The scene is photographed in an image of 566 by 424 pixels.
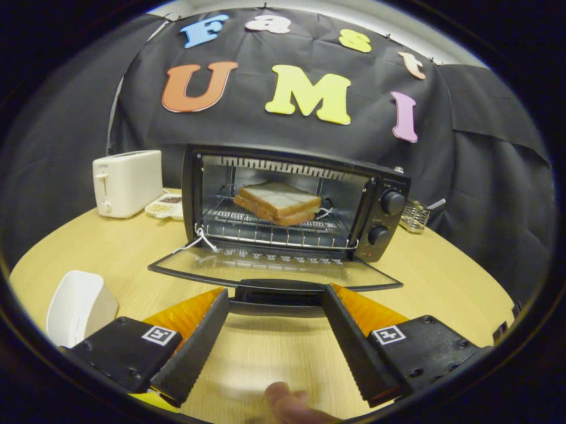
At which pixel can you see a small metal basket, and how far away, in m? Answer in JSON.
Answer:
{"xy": [417, 215], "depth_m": 0.503}

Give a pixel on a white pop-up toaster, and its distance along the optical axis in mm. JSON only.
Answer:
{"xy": [127, 182], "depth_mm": 319}

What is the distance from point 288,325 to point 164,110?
0.900m

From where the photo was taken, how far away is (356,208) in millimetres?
279

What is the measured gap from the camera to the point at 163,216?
363 mm

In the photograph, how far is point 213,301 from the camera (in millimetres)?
114

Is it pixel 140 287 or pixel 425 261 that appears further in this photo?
pixel 425 261

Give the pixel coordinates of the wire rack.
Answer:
(272,229)

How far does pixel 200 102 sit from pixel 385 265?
0.865 meters

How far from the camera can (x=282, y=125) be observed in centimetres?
65.6

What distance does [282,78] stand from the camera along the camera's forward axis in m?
0.585

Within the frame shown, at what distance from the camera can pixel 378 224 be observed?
0.275 metres

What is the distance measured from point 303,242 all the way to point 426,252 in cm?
36.6

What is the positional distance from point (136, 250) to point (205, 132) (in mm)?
576

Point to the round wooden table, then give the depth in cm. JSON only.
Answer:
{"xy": [131, 247], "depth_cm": 25.1}

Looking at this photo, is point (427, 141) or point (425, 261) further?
point (427, 141)

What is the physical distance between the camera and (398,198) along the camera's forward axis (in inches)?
9.70

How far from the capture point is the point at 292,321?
0.181 m

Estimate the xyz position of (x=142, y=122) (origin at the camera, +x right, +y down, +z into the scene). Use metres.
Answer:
(-0.609, -0.453, 0.557)

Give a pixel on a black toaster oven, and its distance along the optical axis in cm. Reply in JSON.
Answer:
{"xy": [387, 194], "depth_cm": 25.2}

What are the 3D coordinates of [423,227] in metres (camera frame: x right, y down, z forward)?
(0.473, 0.056, 0.509)

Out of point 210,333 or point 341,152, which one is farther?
point 341,152
